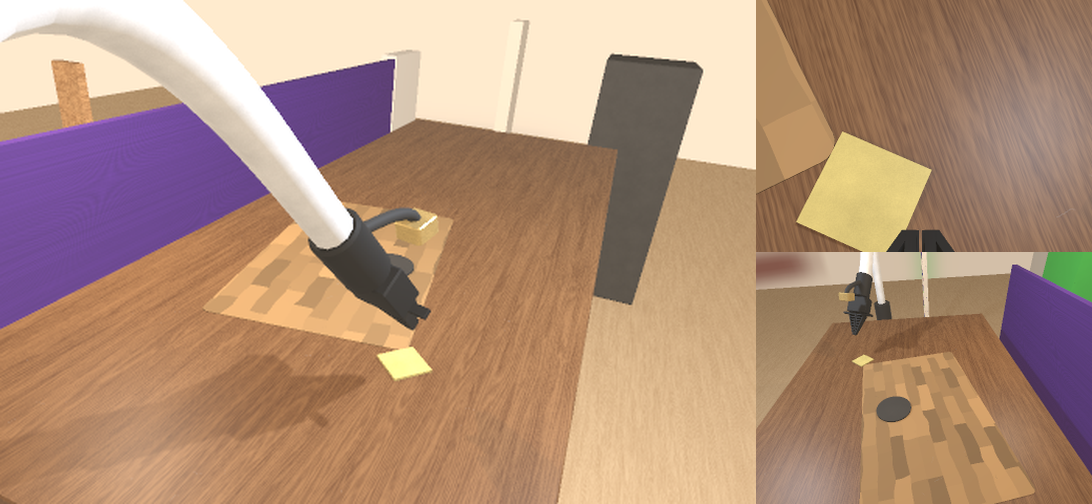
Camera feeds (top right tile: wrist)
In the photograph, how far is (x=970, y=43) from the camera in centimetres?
23.5

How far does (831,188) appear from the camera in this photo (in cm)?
19.8

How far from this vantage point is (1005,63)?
9.14 inches

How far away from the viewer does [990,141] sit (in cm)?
21.5

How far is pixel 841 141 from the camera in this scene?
0.207 metres

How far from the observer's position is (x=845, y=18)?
23.6 cm

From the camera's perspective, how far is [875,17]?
237mm

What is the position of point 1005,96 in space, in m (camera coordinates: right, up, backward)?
(0.050, 0.018, -0.225)

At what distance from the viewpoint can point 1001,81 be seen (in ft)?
0.748

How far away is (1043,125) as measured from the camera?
22.0 cm
